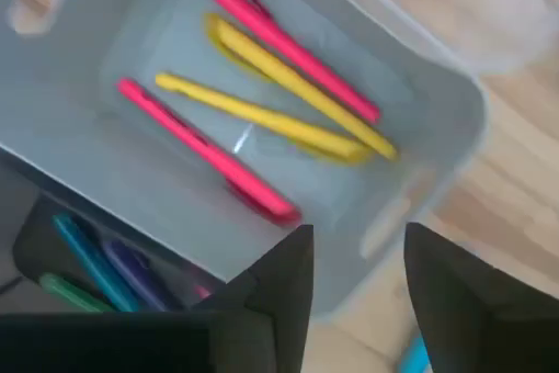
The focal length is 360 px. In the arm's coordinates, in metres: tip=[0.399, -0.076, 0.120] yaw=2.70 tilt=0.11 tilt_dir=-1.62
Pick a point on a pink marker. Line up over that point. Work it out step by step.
Pink marker: at (281, 212)
Spot straight below the gripper: (354, 158)
Offset right in the picture ≈ -0.047 m
Offset up in the picture ≈ -0.036 m
Picture right, in the arm's axes = (cos(yaw), sin(yaw)) = (cos(2.70), sin(2.70)) = (-0.904, 0.427)
Picture up, in the arm's axes = (-sin(yaw), cos(yaw)) = (-0.427, -0.904)
Move = offset right * picture right + offset up * picture up = -0.047 * (-0.904, 0.427) + (-0.036) * (-0.427, -0.904) = (0.058, 0.012) m
Target = tip + move = (0.399, -0.076) + (0.058, 0.012) = (0.457, -0.064) m
Distance to move = sqrt(0.058^2 + 0.012^2) = 0.059 m
Lined up to begin with (within 0.02 m)? 0.059 >= 0.02, so no
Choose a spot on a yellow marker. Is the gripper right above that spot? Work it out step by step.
Yellow marker: at (225, 34)
Spot straight below the gripper: (354, 158)
Offset right in the picture ≈ -0.077 m
Offset up in the picture ≈ 0.073 m
Picture right, in the arm's axes = (cos(yaw), sin(yaw)) = (cos(2.70), sin(2.70)) = (-0.904, 0.427)
Picture up, in the arm's axes = (-sin(yaw), cos(yaw)) = (-0.427, -0.904)
Move = offset right * picture right + offset up * picture up = -0.077 * (-0.904, 0.427) + 0.073 * (-0.427, -0.904) = (0.038, -0.099) m
Target = tip + move = (0.399, -0.076) + (0.038, -0.099) = (0.437, -0.175) m
Distance to move = sqrt(0.038^2 + (-0.099)^2) = 0.106 m
Lined up (within 0.02 m)? 0.106 >= 0.02, so no
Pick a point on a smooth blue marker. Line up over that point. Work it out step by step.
Smooth blue marker: at (113, 285)
Spot straight below the gripper: (354, 158)
Offset right in the picture ≈ -0.166 m
Offset up in the picture ≈ -0.089 m
Picture right, in the arm's axes = (cos(yaw), sin(yaw)) = (cos(2.70), sin(2.70)) = (-0.904, 0.427)
Picture up, in the arm's axes = (-sin(yaw), cos(yaw)) = (-0.427, -0.904)
Move = offset right * picture right + offset up * picture up = -0.166 * (-0.904, 0.427) + (-0.089) * (-0.427, -0.904) = (0.188, 0.010) m
Target = tip + move = (0.399, -0.076) + (0.188, 0.010) = (0.587, -0.066) m
Distance to move = sqrt(0.188^2 + 0.010^2) = 0.188 m
Lined up to begin with (within 0.02 m)? 0.188 >= 0.02, so no
